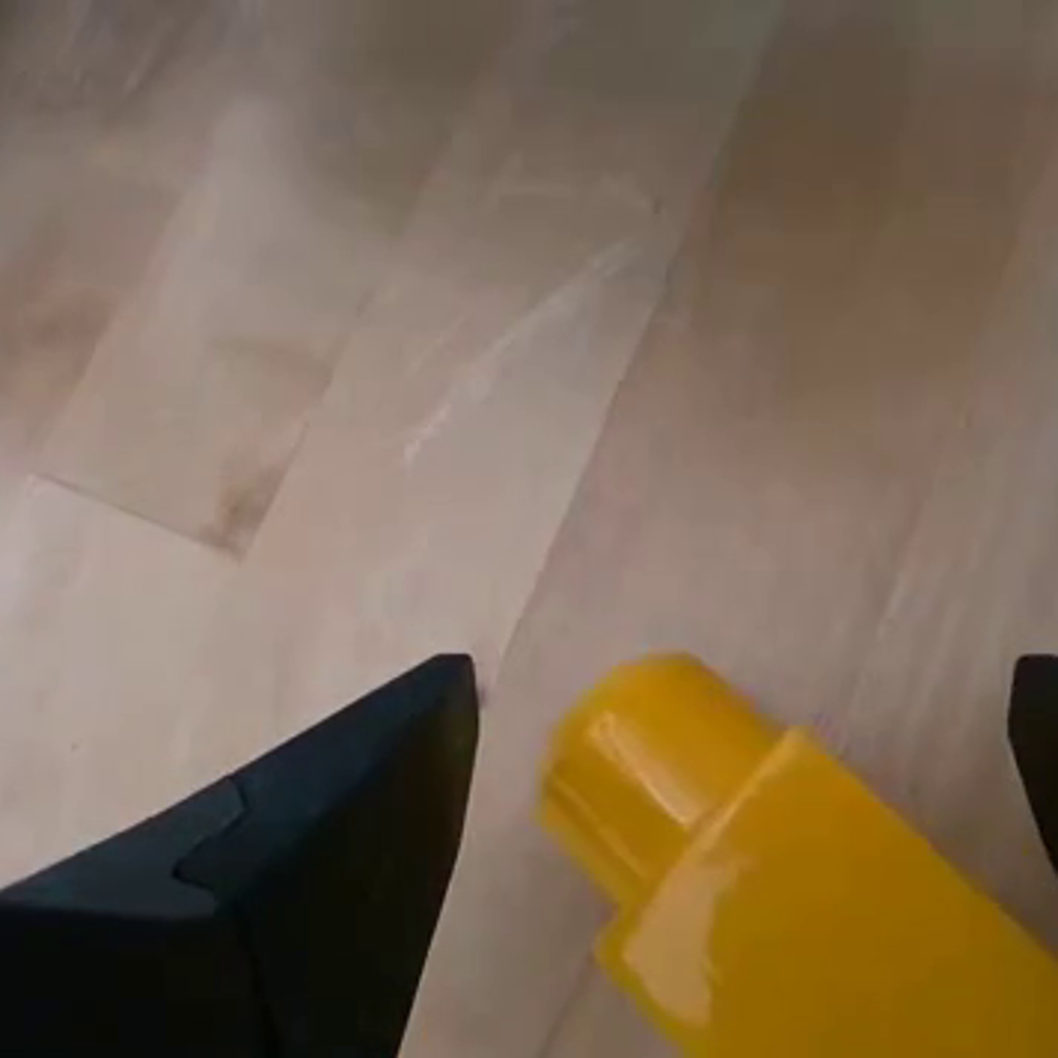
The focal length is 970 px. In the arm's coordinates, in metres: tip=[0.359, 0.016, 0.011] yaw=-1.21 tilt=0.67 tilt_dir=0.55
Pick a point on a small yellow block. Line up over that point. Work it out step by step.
Small yellow block: at (806, 866)
Where the gripper would land: (739, 713)
Offset right in the image ≈ 0.008 m
Offset up in the image ≈ -0.017 m
Image right, in the arm's axes = (cos(yaw), sin(yaw)) = (cos(-1.21), sin(-1.21)) = (0.353, -0.936)
Image up, in the arm's axes = (-sin(yaw), cos(yaw)) = (0.936, 0.353)
Move = offset right * image right + offset up * image up = 0.008 * (0.353, -0.936) + (-0.017) * (0.936, 0.353) = (-0.013, -0.013) m
Target = tip + move = (0.359, 0.016) + (-0.013, -0.013) = (0.346, 0.003) m
Distance to move = sqrt((-0.013)^2 + (-0.013)^2) = 0.018 m
Lined up already (within 0.02 m)? 0.018 < 0.02, so yes
